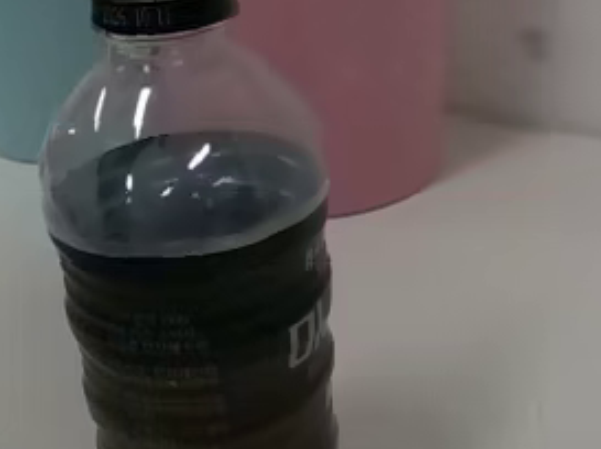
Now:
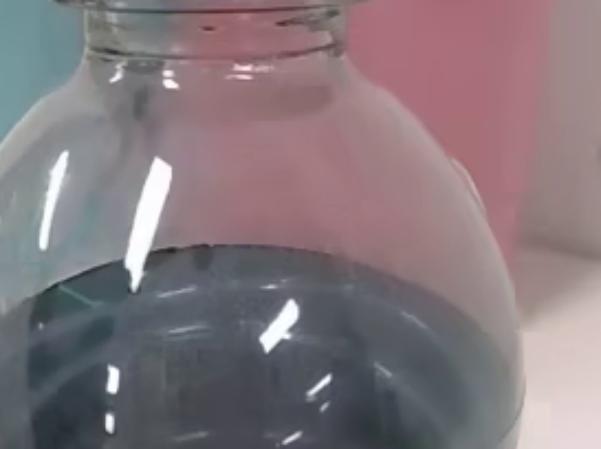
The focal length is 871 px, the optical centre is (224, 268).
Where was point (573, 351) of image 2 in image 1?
[489, 192]
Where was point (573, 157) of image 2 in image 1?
[499, 41]
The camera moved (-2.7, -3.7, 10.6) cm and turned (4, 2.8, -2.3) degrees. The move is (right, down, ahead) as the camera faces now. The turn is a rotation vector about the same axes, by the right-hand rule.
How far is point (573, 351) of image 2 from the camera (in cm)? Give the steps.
Same point in image 1: (489, 192)
Lens distortion: small
Without the rotation = (489, 192) rotated by (-4, -2.8, 2.3) degrees = (444, 263)
Shift in x = 444 - 573 = -129 px
Pixels from centre = 444 - 224 = 220 px
Depth = (focal length * move right - pixels from centre * move ahead) / shift = (871 * (-2.7) - 220 * 10.6) / (-129) = (-2351.7 - 2332) / (-129) = -4683.7 / (-129) = 36.3 cm
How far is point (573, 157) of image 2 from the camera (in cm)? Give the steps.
Same point in image 1: (499, 41)
Lens distortion: small
Without the rotation = (499, 41) rotated by (-4, -2.8, 2.3) degrees = (457, 118)
Shift in x = 457 - 573 = -116 px
Pixels from centre = 457 - 224 = 233 px
Depth = (focal length * move right - pixels from centre * move ahead) / shift = (871 * (-2.7) - 233 * 10.6) / (-116) = (-2351.7 - 2469.8) / (-116) = -4821.5 / (-116) = 41.6 cm
